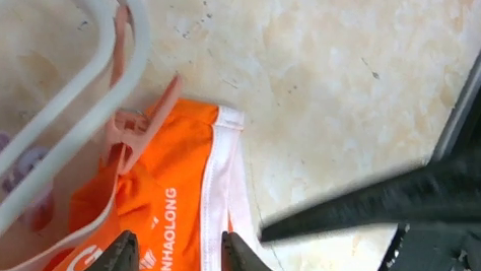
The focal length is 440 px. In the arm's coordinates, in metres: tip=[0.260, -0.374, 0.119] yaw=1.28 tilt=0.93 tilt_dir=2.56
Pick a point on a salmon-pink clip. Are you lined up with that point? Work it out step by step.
Salmon-pink clip: pixel (132, 126)
Going straight down, the gripper lands at: (124, 225)
Gap right in the picture ≈ -0.002 m
Gap up in the picture ≈ 0.048 m
Picture right, in the arm's axes = (cos(yaw), sin(yaw)) = (cos(1.28), sin(1.28)) = (0.287, 0.958)
Picture up, in the arm's axes = (-sin(yaw), cos(yaw)) = (-0.958, 0.287)
Move = gap right × picture right + gap up × picture up = -0.002 × (0.287, 0.958) + 0.048 × (-0.958, 0.287) = (-0.047, 0.012) m
Goal = tip + move = (0.260, -0.374) + (-0.047, 0.012) = (0.213, -0.362) m
Distance to move = √((-0.047)² + 0.012²) = 0.049 m
Lined up (within 0.02 m)? 0.049 ≥ 0.02, so no
